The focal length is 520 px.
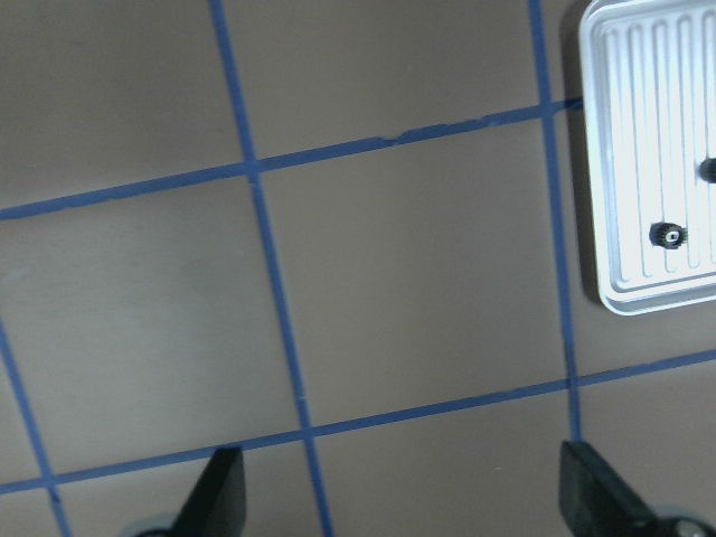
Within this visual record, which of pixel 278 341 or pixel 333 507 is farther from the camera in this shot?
pixel 333 507

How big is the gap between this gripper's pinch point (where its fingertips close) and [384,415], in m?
0.320

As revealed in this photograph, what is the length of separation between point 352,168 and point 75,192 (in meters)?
0.224

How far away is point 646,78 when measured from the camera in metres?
0.415

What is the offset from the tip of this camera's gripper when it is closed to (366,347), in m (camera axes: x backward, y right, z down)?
(-0.296, -0.006, 0.011)

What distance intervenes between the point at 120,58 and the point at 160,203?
0.112 m

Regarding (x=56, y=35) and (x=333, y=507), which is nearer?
(x=56, y=35)

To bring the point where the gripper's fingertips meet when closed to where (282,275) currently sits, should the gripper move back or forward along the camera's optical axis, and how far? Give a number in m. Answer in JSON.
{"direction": "forward", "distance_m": 0.279}

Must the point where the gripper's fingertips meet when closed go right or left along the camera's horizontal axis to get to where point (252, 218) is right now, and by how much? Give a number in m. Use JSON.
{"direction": "left", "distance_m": 0.100}

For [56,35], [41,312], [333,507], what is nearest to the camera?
[56,35]

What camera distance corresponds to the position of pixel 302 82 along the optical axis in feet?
1.331

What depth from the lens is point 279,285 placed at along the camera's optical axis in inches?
17.35

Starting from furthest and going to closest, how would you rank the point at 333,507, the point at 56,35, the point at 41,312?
the point at 333,507 > the point at 41,312 > the point at 56,35

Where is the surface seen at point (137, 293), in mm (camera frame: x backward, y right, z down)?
(-437, -188, 21)

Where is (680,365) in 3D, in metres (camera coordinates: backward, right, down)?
(-0.472, 0.291, 0.088)

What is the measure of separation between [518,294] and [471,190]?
100 mm

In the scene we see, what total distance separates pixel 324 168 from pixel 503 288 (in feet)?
0.601

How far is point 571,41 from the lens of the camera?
0.407m

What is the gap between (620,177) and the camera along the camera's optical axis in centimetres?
43.1

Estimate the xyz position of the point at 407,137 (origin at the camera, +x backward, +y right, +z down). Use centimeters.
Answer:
(-41.8, 3.8, -10.6)

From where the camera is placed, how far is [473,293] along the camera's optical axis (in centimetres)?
44.9

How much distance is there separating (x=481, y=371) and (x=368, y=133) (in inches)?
9.06

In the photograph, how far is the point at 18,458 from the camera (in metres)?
0.466

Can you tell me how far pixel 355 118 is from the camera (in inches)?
16.28

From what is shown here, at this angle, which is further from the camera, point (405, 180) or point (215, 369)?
point (215, 369)

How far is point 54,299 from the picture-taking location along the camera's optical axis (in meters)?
0.435

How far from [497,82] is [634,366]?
280 millimetres
